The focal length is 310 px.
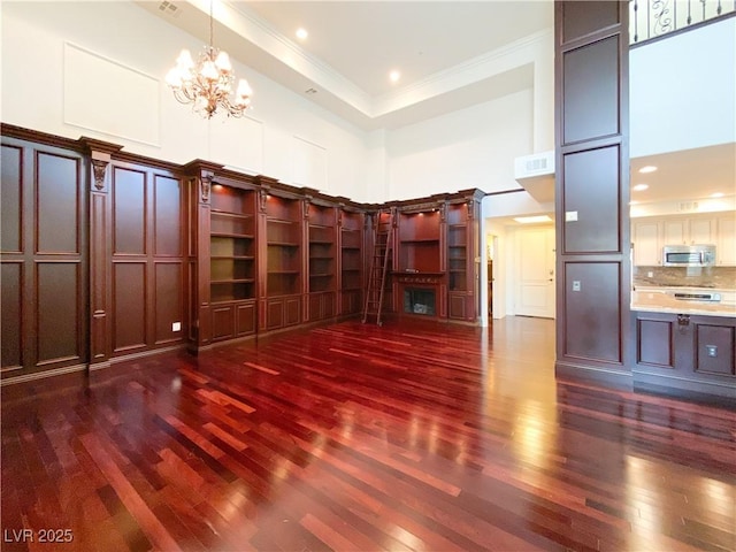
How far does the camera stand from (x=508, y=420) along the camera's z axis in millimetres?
2598

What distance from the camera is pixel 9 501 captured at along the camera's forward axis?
5.70 feet

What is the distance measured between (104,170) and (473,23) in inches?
238

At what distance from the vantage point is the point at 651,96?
130 inches

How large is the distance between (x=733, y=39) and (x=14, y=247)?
7518 mm

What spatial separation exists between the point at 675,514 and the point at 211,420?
3071mm

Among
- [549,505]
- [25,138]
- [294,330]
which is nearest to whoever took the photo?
[549,505]

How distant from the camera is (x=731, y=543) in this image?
1461 millimetres

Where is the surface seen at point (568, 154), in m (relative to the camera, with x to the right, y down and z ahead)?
(2.35, -1.42, 3.69)

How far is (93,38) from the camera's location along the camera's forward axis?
13.2ft

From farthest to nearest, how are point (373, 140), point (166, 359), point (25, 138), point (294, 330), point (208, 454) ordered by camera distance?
point (373, 140) → point (294, 330) → point (166, 359) → point (25, 138) → point (208, 454)

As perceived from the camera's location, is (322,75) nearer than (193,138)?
No

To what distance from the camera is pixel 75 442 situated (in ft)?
7.63

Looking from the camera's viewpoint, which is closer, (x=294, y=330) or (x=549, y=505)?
(x=549, y=505)

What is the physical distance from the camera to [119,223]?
4.10 m

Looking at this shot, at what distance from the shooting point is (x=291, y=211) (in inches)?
250

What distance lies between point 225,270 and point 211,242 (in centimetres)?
55

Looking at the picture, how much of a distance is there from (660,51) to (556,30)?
3.70 ft

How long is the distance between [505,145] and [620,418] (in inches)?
228

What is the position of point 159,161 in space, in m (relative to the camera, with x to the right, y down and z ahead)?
(-2.93, -1.61, 4.41)

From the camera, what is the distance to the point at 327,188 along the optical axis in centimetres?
734

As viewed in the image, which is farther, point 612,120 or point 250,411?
point 612,120

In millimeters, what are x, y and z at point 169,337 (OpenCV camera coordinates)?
(-2939, 911, 4656)
